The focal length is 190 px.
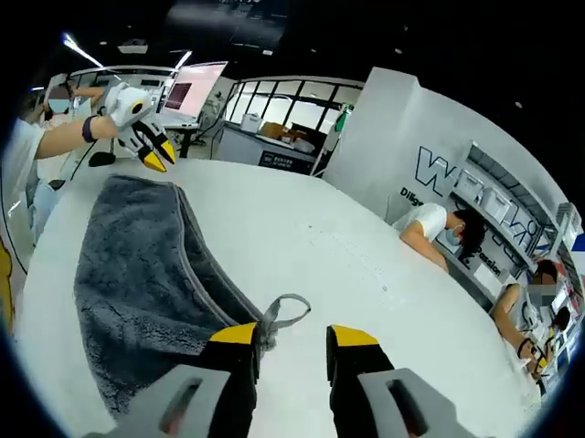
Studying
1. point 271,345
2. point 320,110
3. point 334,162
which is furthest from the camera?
point 320,110

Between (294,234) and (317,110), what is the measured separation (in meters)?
3.934

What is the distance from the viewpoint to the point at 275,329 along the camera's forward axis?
0.202m

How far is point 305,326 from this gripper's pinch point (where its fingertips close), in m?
0.117

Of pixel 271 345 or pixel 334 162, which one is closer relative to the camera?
pixel 271 345

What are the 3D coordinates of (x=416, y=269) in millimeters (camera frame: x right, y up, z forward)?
(407, -119, 544)

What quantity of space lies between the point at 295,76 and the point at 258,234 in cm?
497.7

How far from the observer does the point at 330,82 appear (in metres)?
3.020

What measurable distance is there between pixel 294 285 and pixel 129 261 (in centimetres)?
23.0

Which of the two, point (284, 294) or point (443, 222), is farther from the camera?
point (443, 222)

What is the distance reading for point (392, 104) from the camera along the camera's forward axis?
1957 millimetres

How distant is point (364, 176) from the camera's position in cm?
241.5

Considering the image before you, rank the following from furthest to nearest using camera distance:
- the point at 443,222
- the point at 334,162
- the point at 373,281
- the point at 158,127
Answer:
the point at 334,162
the point at 443,222
the point at 373,281
the point at 158,127

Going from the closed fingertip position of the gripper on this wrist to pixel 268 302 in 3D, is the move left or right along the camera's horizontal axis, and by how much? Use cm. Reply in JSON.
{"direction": "left", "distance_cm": 4.5}

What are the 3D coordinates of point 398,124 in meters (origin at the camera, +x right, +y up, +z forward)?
(1.396, 1.465, 1.987)

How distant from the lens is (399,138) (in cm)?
203.3

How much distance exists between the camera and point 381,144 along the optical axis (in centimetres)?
219.4

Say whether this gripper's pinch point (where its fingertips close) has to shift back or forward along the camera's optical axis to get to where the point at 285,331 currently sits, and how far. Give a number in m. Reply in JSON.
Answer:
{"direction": "forward", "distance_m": 0.081}

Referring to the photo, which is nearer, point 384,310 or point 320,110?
point 384,310

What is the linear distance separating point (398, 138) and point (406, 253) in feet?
7.103

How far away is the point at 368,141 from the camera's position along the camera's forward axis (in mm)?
2289

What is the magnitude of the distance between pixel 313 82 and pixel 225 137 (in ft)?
8.383

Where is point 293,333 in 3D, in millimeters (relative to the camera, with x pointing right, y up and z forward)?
(-1, -120, 210)

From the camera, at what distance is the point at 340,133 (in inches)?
87.62

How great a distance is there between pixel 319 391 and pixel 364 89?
10.566ft

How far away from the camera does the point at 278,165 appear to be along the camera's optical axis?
90.26 inches

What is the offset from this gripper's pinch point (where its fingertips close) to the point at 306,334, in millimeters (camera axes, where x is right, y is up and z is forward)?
(4, -69, 88)
